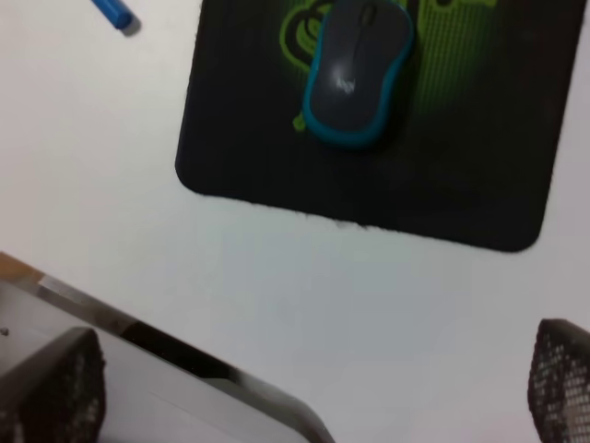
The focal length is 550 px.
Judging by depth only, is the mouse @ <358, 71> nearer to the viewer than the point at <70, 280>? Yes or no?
yes
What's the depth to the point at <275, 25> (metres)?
Looks like 0.383 metres.
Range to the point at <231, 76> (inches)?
Roughly 15.3 inches from the viewpoint.
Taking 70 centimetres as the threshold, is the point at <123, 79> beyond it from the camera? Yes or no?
no
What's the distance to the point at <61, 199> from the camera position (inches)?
16.3 inches, roughly.
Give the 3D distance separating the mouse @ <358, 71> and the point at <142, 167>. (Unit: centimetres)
Around 17.0 centimetres.
